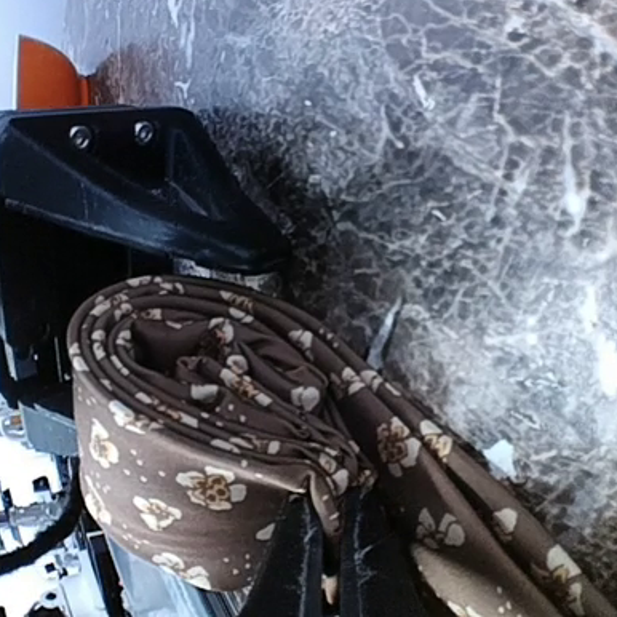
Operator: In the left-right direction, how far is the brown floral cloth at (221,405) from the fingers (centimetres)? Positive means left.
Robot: 1.9
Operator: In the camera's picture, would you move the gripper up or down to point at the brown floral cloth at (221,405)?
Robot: up
